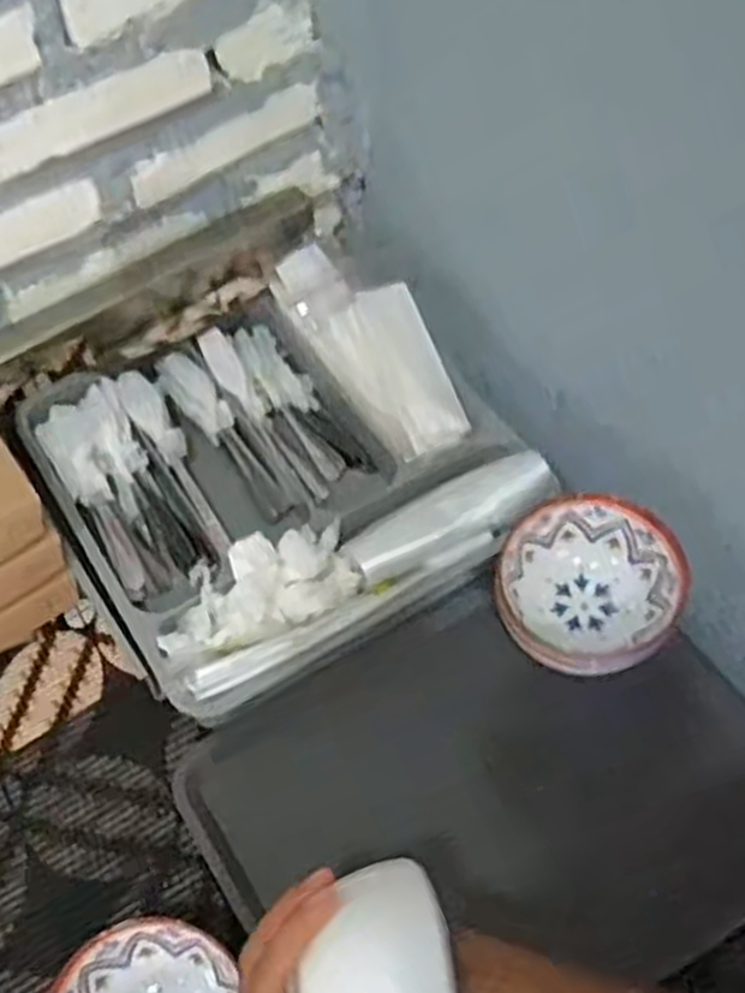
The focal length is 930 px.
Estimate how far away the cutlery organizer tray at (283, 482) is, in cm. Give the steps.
Edge pixels: (120, 638), (501, 419)
True size ~ 34.3 cm
Size in the image = sqrt((501 - 120)**2 + (638 - 419)**2) = 439 px
Depth = focal length * true size / size in the image = 930 * 34.3 / 439 = 72.7 cm
